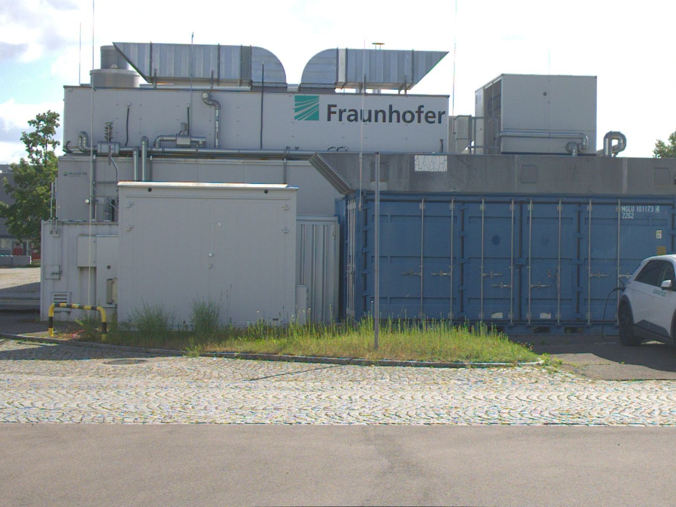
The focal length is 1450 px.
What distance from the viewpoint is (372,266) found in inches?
1026

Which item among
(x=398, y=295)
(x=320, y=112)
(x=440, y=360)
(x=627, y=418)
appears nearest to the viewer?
(x=627, y=418)

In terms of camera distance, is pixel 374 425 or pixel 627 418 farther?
pixel 627 418

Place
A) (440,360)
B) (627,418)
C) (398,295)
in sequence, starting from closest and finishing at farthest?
(627,418)
(440,360)
(398,295)

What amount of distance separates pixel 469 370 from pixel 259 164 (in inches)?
494

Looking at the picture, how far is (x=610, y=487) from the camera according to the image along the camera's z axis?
9.56m

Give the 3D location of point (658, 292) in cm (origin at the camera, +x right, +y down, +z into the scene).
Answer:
(522, 63, 2354)

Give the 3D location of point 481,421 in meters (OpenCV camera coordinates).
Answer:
(1.34, 1.57, 13.52)

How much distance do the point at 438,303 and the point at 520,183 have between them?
2.64 metres

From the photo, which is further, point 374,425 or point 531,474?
point 374,425

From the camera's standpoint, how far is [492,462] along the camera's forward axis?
10.7m

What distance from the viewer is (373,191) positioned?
26.0 m

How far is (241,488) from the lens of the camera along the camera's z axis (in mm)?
9325

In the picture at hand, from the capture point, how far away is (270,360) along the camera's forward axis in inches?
850

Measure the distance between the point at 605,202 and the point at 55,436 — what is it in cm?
1634

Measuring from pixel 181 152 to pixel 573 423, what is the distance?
1973 centimetres

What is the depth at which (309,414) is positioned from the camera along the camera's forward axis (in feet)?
46.8

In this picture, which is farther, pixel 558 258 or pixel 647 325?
pixel 558 258

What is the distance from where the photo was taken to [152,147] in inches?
1238

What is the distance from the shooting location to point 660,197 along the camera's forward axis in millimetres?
26514

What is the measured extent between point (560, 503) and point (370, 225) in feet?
56.8

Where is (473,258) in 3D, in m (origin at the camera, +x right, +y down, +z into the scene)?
(2.46, 0.09, 26.24)

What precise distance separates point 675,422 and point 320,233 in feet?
49.8
